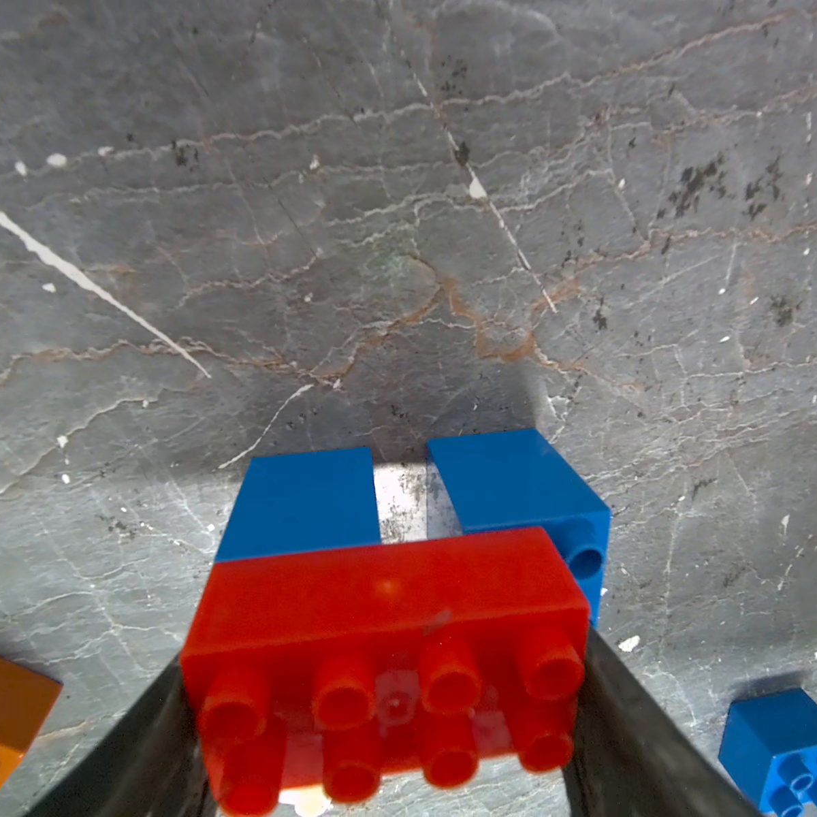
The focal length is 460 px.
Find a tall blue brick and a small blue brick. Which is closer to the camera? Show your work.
Tall blue brick: pixel (509, 481), depth ≈ 10.5 cm
Small blue brick: pixel (786, 764), depth ≈ 16.2 cm
Comparison: 10.5 < 16.2
Closer: tall blue brick
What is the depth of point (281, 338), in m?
0.111
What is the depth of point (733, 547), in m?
0.152
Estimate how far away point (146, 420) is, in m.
0.113
